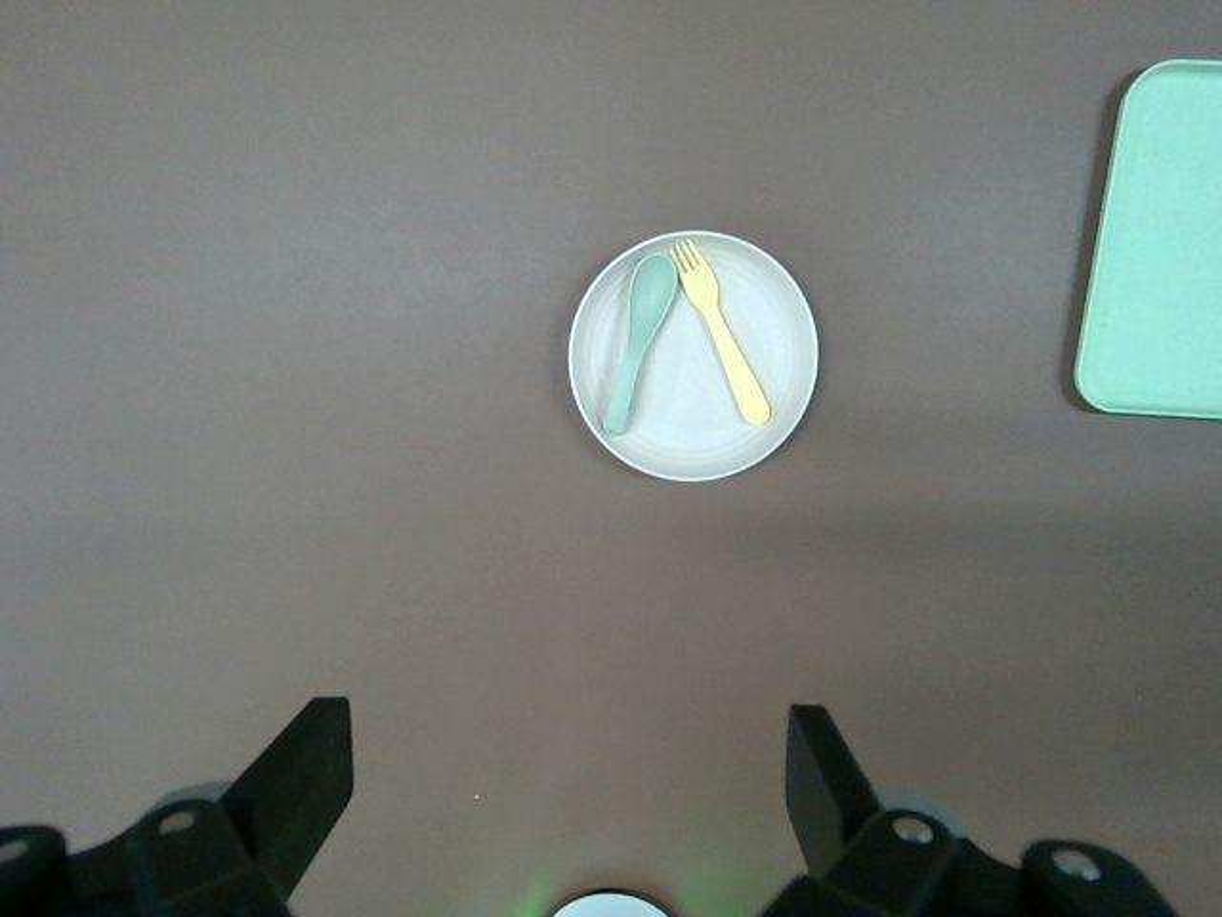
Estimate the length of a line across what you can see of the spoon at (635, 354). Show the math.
Actual size ≈ 14.6 cm
Edges: (616, 433), (661, 255)
Size in the image = √((661 - 616)² + (433 - 255)²) = 184 px
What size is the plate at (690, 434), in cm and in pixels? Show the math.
Actual size ≈ 20.1 cm
Edges: (569, 356), (818, 356)
Size in the image = 818 - 569 = 249 px
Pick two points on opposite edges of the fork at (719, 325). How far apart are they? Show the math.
Actual size ≈ 15.8 cm
Edges: (681, 243), (763, 422)
Size in the image = √((763 - 681)² + (422 - 243)²) = 197 px
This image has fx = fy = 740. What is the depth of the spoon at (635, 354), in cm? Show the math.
Distance = focal length · actual size / size in the image = 740 · 14.6 / 184 = 58.7 cm
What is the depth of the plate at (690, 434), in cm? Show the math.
Distance = focal length · actual size / size in the image = 740 · 20.1 / 249 = 59.7 cm
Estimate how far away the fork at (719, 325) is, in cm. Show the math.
Distance = focal length · actual size / size in the image = 740 · 15.8 / 197 = 59.4 cm
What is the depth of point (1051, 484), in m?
0.621
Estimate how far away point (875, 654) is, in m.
0.652
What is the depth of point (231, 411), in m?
0.636
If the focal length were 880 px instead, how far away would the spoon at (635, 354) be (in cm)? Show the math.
Distance = focal length · actual size / size in the image = 880 · 14.6 / 184 = 69.8 cm
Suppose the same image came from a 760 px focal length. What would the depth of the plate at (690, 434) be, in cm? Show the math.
Distance = focal length · actual size / size in the image = 760 · 20.1 / 249 = 61.3 cm
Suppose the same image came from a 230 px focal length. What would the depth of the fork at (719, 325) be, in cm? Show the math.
Distance = focal length · actual size / size in the image = 230 · 15.8 / 197 = 18.4 cm
